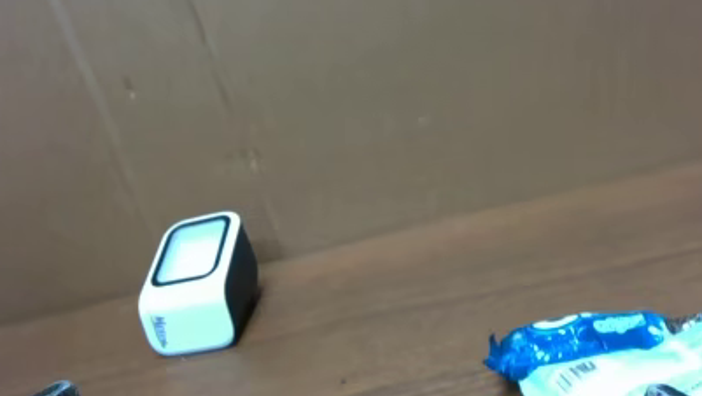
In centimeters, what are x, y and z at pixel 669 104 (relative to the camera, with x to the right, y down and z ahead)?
(32.5, -9.6, 57.4)

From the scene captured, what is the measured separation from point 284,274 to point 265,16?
0.884ft

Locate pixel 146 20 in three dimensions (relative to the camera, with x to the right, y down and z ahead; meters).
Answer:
(-0.209, -0.182, 0.583)

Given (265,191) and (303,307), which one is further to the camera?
(265,191)

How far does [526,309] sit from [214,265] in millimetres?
277

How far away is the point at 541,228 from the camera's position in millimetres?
546

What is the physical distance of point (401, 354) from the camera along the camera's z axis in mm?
432

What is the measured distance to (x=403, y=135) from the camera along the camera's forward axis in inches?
23.91

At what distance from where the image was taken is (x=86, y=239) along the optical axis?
0.682 meters

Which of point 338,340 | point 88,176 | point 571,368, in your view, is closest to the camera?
point 571,368

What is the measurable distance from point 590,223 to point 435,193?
0.168 meters

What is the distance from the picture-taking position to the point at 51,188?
26.03 inches

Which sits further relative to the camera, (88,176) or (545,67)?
(88,176)

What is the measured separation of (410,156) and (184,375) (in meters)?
0.313

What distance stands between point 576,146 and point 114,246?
541 millimetres

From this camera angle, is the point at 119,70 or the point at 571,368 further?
the point at 119,70

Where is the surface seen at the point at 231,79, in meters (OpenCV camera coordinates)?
(-0.125, -0.124, 0.599)

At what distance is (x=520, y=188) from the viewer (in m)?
0.617

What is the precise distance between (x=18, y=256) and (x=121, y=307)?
15.5 centimetres

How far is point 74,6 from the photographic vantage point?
583 millimetres

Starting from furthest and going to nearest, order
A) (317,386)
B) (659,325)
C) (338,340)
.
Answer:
(338,340) > (317,386) > (659,325)

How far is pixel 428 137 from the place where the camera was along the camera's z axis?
0.606 meters

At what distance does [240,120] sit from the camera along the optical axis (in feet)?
2.016
